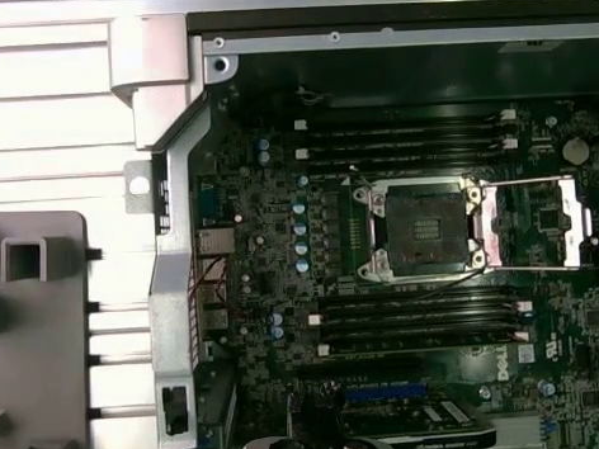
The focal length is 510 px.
### So how far away from us is the socket at <423, 220> in this picture (centimetres)?
~36.6 cm.

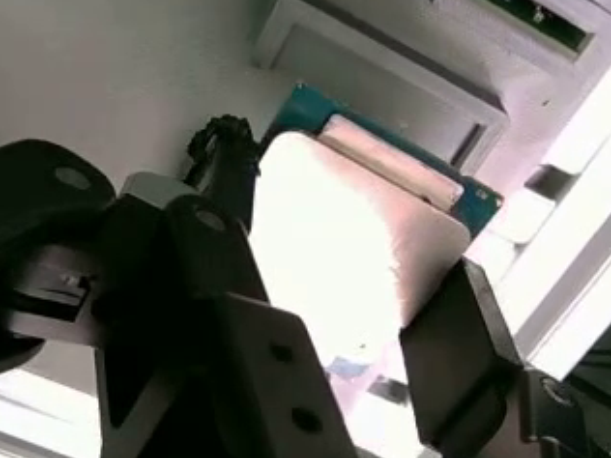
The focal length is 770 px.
### So how far away from us is the cpu at <350, 234> in this picture (centimetres)?
~14.4 cm.

